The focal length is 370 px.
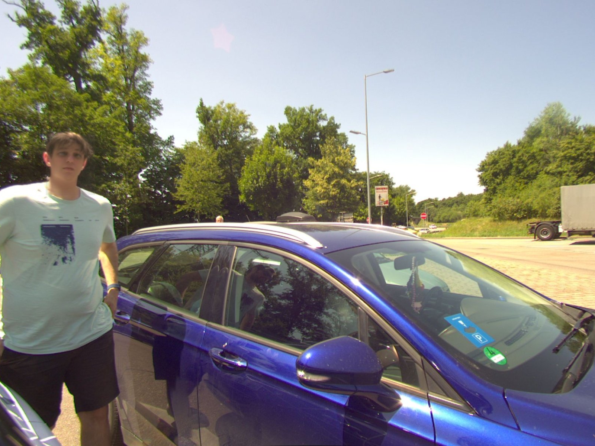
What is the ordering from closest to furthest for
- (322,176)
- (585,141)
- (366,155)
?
(322,176) < (366,155) < (585,141)

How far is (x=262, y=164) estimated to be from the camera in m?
35.5

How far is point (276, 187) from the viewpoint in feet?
114

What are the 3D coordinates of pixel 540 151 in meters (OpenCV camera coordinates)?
(30.86, -8.90, 46.01)

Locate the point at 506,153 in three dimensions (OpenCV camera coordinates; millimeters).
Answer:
(25960, -8365, 45093)

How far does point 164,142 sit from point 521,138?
149ft

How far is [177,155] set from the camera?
139ft

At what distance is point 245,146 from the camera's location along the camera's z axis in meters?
57.5

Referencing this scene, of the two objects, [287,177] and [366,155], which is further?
[287,177]

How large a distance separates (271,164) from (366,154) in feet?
36.7

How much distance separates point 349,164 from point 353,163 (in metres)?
0.45

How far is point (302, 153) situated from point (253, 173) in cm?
3686

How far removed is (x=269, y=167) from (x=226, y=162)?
44.0 ft

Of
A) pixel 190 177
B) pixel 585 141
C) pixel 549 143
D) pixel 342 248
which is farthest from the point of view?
pixel 549 143

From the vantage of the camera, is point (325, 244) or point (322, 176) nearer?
point (325, 244)

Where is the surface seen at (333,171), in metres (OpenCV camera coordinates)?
(2.29, -3.17, 23.60)

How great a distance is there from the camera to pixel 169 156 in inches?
1579

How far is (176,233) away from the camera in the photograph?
93.5 inches

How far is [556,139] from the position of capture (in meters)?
41.7

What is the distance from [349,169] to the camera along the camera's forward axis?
24111mm

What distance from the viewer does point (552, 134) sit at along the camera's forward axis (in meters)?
41.6

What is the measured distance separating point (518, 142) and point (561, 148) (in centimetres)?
1084

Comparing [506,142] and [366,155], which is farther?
[506,142]
